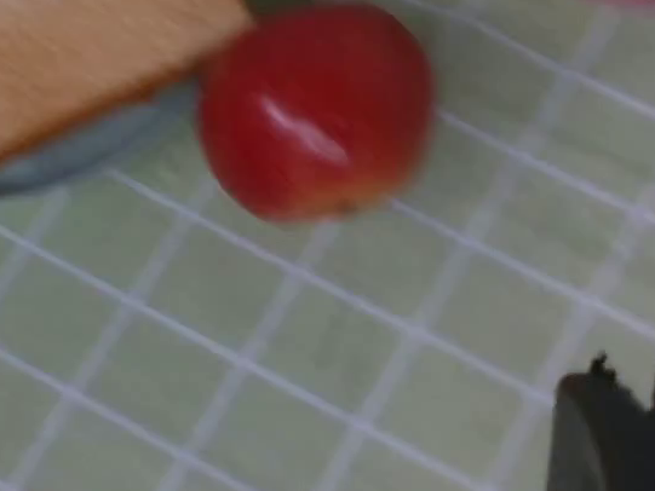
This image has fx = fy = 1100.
I need the actual distance from point <309, 114> to point <546, 160>, not the on-screen one.
0.114 meters
I need the actual distance from point <141, 133> to point <570, 150>, not the on-screen one.
0.157 meters
I need the actual distance from point <644, 435> to point <59, 240>, not the on-screen one.
0.327 meters
Quick one: depth of point <257, 301>?
0.397 meters
What's the distance from my viewpoint to point <141, 133>?
0.398 meters
